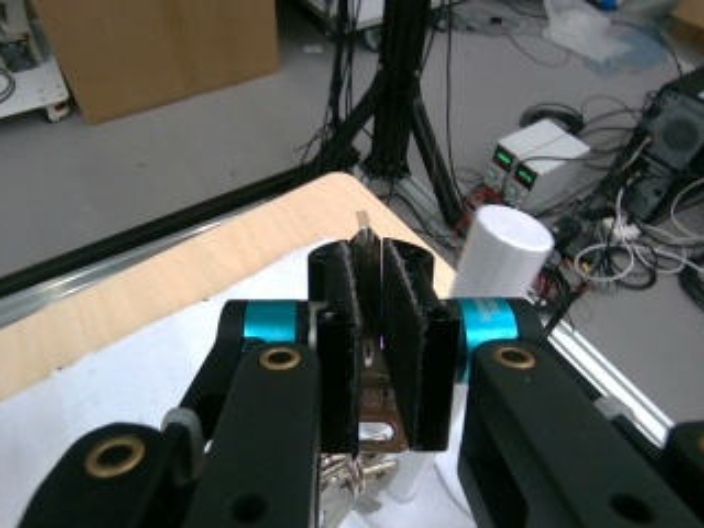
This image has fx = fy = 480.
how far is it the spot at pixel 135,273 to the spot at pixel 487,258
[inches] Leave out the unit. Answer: 16.4
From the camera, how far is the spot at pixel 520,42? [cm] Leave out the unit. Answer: 207.7
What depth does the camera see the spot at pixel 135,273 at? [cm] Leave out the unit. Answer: 45.9
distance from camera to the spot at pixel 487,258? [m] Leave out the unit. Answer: 0.127
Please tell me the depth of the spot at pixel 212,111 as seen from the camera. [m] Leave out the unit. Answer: 1.716
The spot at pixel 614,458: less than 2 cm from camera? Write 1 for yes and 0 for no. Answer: 0
